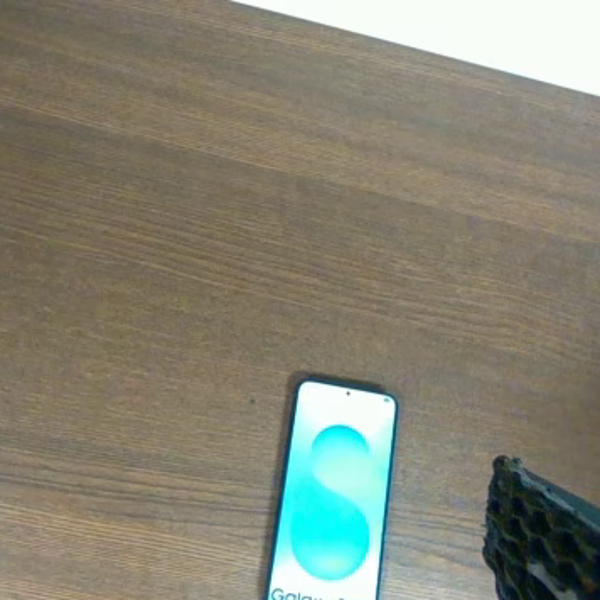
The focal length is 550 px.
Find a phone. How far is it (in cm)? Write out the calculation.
Pixel: (341, 440)
Edges: (282, 491), (386, 501)
Apparent size = √((386 - 282)² + (501 - 491)²) = 104 px
Real size ≈ 7.4 cm
Depth = focal length · real size / apparent size = 550 · 7.4 / 104 = 39.1 cm
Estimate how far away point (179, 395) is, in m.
0.39
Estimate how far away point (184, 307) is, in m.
0.40
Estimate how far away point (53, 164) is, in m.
0.42
